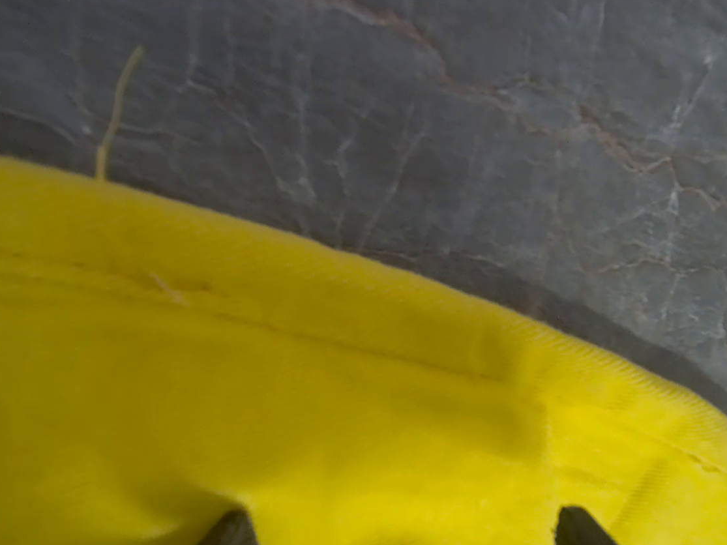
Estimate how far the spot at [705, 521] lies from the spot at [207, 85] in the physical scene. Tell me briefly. About 184 mm, straight-line.
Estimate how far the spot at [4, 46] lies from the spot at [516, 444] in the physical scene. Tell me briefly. About 118 mm, straight-line.
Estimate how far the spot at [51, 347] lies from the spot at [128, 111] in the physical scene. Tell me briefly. About 40 mm, straight-line.
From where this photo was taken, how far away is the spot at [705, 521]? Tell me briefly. 134 mm.
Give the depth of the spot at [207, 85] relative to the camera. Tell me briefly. The camera is 78 mm from the spot at [207, 85].
